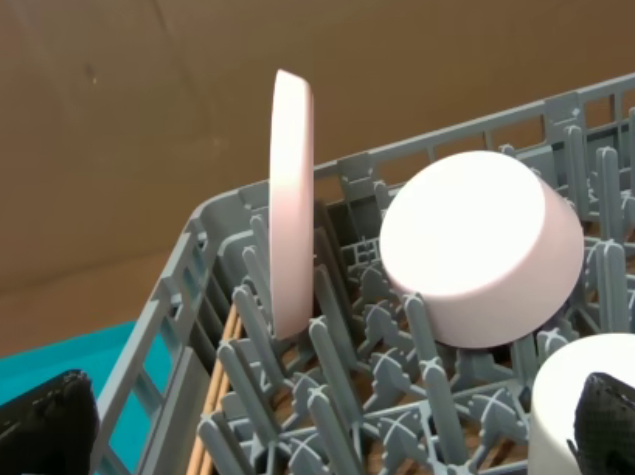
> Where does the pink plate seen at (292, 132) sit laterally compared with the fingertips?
2.4 cm to the left
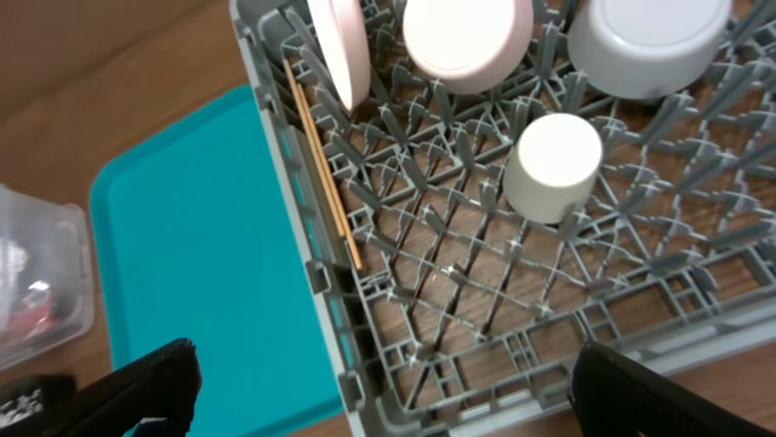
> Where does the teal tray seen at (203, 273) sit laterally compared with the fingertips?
22.3 cm to the left
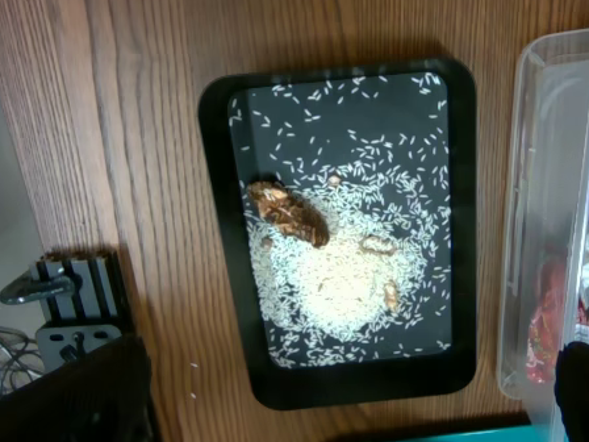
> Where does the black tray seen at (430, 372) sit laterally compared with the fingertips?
7.0 cm to the right
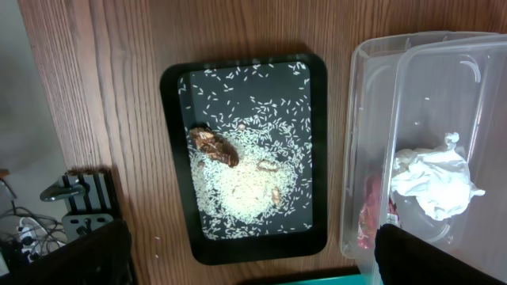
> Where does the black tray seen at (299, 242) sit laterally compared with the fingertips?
6.9 cm to the right
